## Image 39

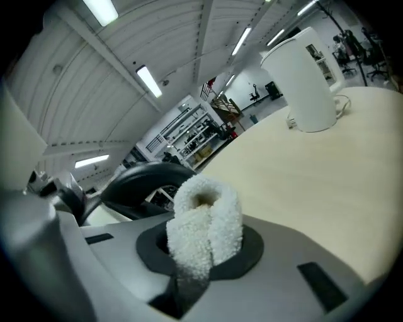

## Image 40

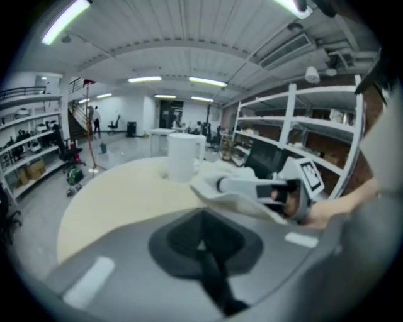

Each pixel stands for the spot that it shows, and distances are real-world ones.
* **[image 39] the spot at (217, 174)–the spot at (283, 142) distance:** 289 mm
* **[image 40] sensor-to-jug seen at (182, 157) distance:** 453 mm
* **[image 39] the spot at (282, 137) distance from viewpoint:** 269 mm
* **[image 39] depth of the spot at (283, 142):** 246 mm
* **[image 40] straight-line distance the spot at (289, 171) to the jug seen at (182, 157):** 1435 mm
